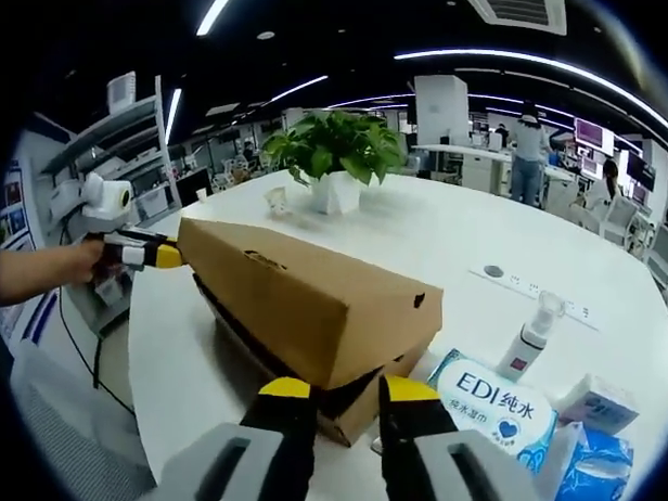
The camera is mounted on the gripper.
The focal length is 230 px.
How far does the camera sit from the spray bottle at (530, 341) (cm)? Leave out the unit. 12.9
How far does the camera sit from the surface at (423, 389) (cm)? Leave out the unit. 8.4
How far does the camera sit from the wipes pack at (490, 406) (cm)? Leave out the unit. 10.9
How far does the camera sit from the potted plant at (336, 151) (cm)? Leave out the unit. 53.2
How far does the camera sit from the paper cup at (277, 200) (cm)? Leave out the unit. 69.1
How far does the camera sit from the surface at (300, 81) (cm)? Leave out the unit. 443.9
